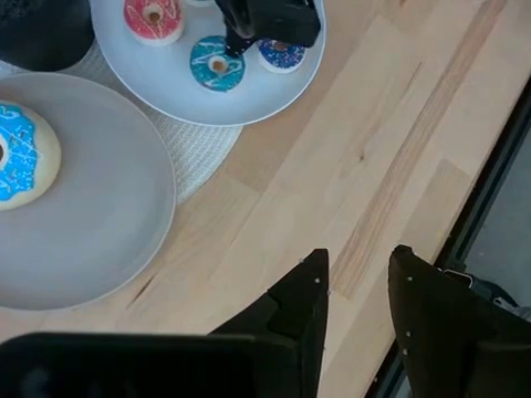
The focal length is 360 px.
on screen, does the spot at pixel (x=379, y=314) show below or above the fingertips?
below

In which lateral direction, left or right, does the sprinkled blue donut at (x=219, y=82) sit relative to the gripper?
left

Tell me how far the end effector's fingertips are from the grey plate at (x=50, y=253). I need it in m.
0.289

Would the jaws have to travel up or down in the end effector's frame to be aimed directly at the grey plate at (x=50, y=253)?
down

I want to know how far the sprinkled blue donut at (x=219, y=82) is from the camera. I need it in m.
0.312

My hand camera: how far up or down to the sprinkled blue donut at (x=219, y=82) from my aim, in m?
0.048 up

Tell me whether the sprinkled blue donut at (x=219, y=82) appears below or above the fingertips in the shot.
above

